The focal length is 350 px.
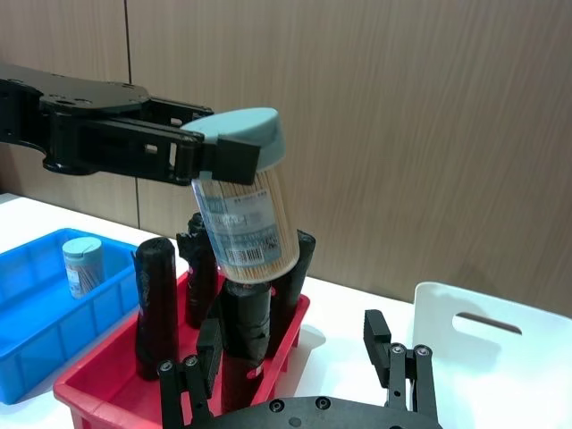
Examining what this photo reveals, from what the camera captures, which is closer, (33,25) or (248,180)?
(248,180)

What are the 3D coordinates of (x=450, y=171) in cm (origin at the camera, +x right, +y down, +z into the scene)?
(24.0, -6.4, 51.0)

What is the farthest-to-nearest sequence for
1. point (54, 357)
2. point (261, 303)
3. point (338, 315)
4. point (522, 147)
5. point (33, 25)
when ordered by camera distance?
point (33, 25) → point (338, 315) → point (522, 147) → point (54, 357) → point (261, 303)

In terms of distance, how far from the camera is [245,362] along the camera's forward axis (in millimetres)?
321

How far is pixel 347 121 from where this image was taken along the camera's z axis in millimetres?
535

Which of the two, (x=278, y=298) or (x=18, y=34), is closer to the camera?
(x=278, y=298)

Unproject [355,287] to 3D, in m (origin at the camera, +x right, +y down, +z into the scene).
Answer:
(0.125, 0.129, 0.625)

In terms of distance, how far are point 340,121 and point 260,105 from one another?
134mm

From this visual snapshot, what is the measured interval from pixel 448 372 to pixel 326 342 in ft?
0.526

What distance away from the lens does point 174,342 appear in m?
0.396

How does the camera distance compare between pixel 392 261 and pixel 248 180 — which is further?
pixel 392 261

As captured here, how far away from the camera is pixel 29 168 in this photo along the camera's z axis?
79.5 centimetres

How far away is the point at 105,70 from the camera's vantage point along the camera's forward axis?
2.119 feet

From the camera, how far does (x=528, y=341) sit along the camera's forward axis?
0.421m

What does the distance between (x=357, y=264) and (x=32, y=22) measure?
75.6cm

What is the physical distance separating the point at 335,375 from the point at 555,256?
36.1cm

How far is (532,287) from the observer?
52.5 centimetres

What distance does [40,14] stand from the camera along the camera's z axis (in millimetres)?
652

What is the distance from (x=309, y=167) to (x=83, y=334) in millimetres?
394

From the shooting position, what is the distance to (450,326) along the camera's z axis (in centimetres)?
44.7

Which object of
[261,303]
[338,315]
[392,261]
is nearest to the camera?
[261,303]

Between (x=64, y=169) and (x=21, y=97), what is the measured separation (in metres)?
0.036

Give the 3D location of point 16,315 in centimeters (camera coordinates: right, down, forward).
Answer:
(-36.1, 13.6, 46.9)
